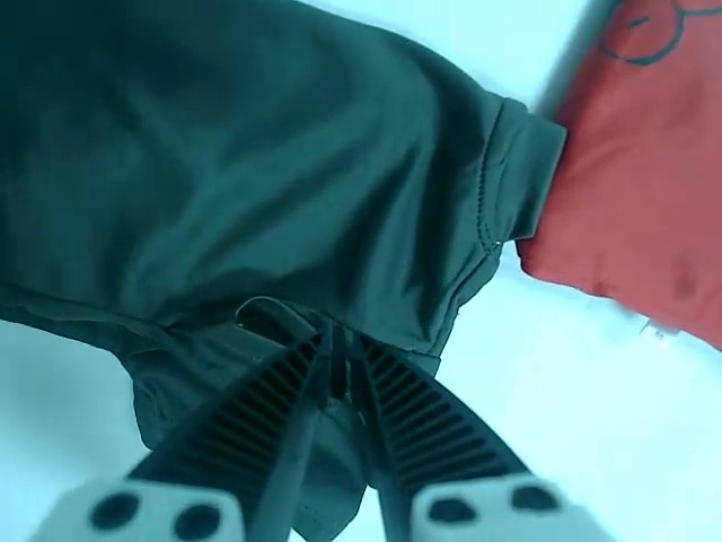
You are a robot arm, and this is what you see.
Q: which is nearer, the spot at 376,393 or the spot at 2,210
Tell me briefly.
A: The spot at 376,393.
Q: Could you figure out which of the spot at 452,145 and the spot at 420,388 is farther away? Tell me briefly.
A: The spot at 452,145 is further away.
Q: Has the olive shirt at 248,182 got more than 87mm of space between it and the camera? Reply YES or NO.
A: YES
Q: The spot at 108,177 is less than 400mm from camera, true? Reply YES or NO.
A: YES
